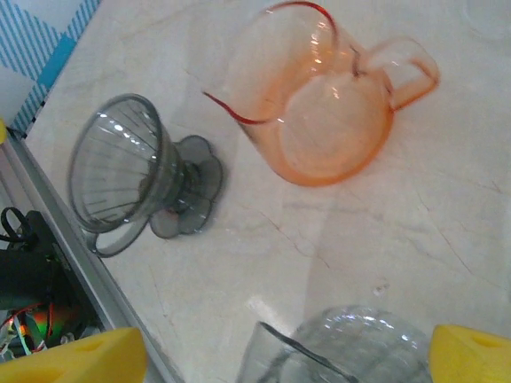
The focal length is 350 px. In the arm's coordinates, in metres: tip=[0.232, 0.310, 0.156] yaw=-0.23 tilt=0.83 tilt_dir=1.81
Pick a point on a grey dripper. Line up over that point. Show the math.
Grey dripper: pixel (133, 168)
Where the gripper would land: (389, 321)
Error right in the picture ≈ -0.197 m
Error up in the picture ≈ 0.127 m
Picture right, in the arm's axes = (cos(yaw), sin(yaw)) = (cos(-0.23), sin(-0.23)) = (0.974, -0.228)
Picture up, in the arm's axes = (-sin(yaw), cos(yaw)) = (0.228, 0.974)
Move = error right × picture right + error up × picture up = -0.197 × (0.974, -0.228) + 0.127 × (0.228, 0.974) = (-0.163, 0.169) m
Target = tip + move = (0.232, 0.310) + (-0.163, 0.169) = (0.069, 0.479) m
Distance to move = √((-0.163)² + 0.169²) = 0.235 m
Lined up before moving (within 0.02 m)? 0.235 ≥ 0.02, so no
